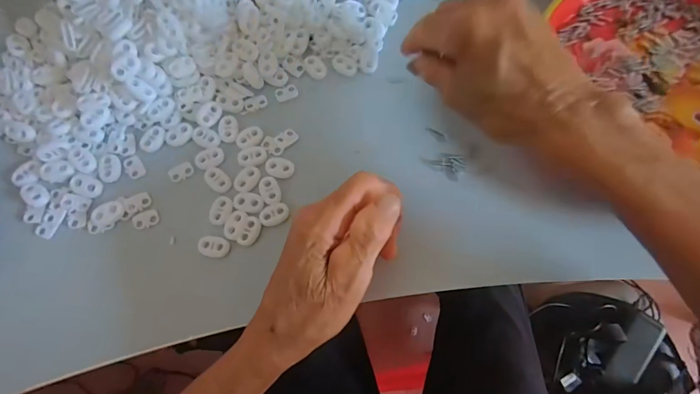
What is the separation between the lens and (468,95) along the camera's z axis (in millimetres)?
224

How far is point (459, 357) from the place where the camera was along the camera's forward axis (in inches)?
19.23

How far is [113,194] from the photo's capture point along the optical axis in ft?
0.942

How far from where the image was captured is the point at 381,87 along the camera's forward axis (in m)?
0.315

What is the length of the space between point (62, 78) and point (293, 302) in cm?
26.7

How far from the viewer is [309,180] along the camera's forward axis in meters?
0.298

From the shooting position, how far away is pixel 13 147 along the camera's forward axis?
0.291 meters

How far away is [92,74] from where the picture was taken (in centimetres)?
28.6

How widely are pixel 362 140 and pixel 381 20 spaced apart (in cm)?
10.4

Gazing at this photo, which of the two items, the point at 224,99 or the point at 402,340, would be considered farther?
the point at 402,340

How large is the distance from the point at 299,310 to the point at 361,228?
2.25 inches

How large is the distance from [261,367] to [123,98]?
8.83 inches

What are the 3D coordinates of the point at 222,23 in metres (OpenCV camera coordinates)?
(-0.100, -0.135, 0.298)

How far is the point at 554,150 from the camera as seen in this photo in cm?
20.6

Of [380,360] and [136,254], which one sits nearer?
[136,254]

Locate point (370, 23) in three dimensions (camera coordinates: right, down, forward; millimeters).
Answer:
(17, -149, 327)

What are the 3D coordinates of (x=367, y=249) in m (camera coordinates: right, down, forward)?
(0.010, 0.029, 0.213)

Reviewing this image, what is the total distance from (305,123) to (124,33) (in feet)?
0.484

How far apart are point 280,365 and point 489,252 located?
0.174 metres

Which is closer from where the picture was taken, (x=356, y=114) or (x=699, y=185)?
(x=699, y=185)

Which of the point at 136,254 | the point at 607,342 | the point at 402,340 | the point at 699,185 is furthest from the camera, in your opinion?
the point at 402,340

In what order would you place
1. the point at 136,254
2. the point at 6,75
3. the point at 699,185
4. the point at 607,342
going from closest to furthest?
1. the point at 699,185
2. the point at 136,254
3. the point at 6,75
4. the point at 607,342

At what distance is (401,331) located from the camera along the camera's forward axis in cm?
107.7
